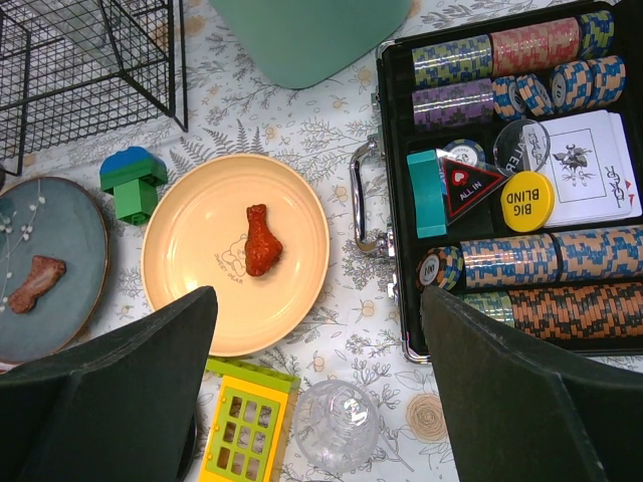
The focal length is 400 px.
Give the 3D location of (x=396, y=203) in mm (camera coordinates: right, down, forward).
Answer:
(64, -36, 342)

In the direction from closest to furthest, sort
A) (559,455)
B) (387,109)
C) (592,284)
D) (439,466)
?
(559,455), (592,284), (439,466), (387,109)

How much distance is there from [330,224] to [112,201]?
0.267 m

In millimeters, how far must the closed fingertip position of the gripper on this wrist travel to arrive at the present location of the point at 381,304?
224

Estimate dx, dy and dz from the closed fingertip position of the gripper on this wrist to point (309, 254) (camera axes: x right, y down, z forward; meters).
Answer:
(-0.010, -0.010, 0.231)

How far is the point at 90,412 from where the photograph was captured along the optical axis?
0.228 ft

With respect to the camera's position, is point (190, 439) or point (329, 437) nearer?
point (329, 437)

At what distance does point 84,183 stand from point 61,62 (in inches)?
7.50

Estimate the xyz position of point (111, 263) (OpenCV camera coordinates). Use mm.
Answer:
(-239, 21, 444)

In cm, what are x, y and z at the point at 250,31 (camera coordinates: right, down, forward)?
(-6.2, -18.5, 33.8)

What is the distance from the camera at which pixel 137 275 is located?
433mm

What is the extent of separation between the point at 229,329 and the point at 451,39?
1.138 feet

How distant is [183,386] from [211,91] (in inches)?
16.43

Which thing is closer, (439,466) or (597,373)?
(597,373)

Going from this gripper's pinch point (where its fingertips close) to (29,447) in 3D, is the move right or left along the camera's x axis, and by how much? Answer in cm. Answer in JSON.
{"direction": "left", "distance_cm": 4.2}

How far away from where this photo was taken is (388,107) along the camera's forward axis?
14.21 inches

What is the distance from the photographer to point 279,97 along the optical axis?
0.434 meters

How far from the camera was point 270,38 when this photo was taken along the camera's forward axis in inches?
13.53

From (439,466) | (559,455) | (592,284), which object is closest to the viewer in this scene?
(559,455)

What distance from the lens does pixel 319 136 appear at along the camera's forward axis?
1.354ft

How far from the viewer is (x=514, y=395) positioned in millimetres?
78

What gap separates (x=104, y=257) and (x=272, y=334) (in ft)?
0.673

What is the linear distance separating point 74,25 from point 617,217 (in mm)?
530

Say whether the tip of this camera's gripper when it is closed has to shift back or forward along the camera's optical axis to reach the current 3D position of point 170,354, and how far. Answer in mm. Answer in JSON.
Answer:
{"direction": "back", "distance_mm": 45}

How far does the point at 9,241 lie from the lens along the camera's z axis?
0.473 metres

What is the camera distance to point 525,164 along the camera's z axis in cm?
33.0

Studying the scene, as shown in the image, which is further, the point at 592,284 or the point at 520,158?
the point at 520,158
